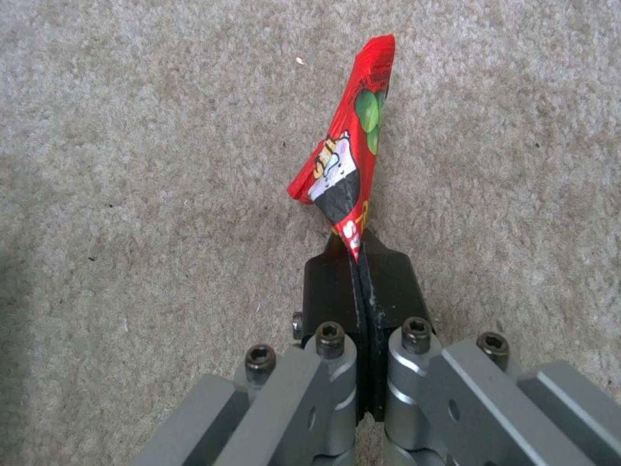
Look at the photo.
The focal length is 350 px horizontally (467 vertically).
The camera sees the spot at pixel (218, 40) at a depth of 0.156 metres.
Looking through the camera, the spot at pixel (97, 361) is about 0.120 metres away.
The red snack wrapper located at (347, 154) lies at roughly 0.115 metres from the camera.
The range from the camera to the spot at pixel (617, 310) is 0.117 metres.
From the lens, the spot at pixel (229, 53) is about 0.153 metres away.
From the camera, the spot at pixel (447, 58) is more distant than the spot at pixel (73, 381) by 0.029 metres.
